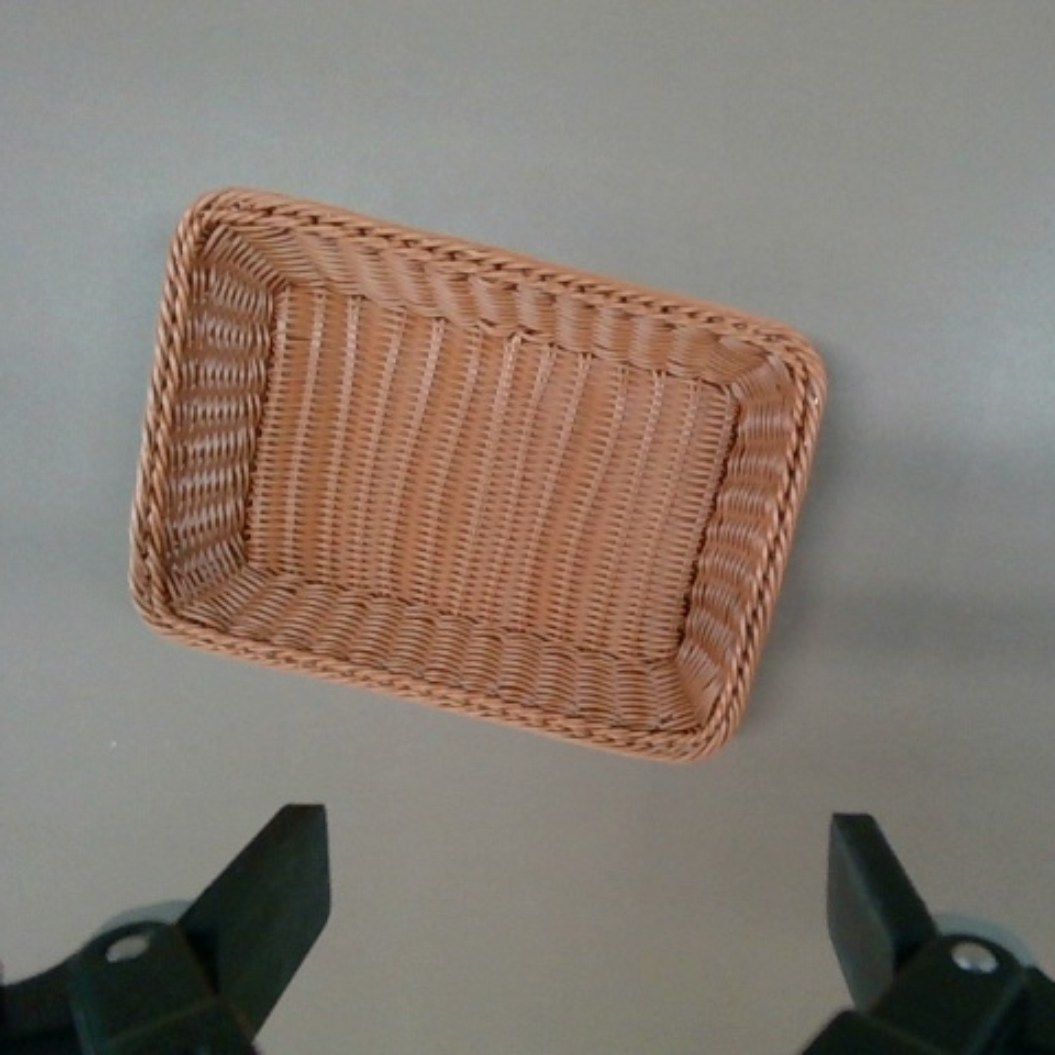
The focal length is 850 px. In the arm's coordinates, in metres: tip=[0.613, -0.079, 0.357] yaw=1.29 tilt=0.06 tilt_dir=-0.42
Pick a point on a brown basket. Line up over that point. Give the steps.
Brown basket: at (482, 482)
Spot straight below the gripper: (621, 555)
Gap right in the image ≈ -0.082 m
Gap up in the image ≈ 0.046 m
Image right, in the arm's axes = (cos(yaw), sin(yaw)) = (cos(1.29), sin(1.29)) = (0.277, 0.961)
Image up, in the arm's axes = (-sin(yaw), cos(yaw)) = (-0.961, 0.277)
Move = gap right × image right + gap up × image up = -0.082 × (0.277, 0.961) + 0.046 × (-0.961, 0.277) = (-0.067, -0.066) m
Goal = tip + move = (0.613, -0.079) + (-0.067, -0.066) = (0.546, -0.145) m
Distance to move = √((-0.067)² + (-0.066)²) = 0.094 m
Lined up to begin with (within 0.02 m)? 0.094 ≥ 0.02, so no
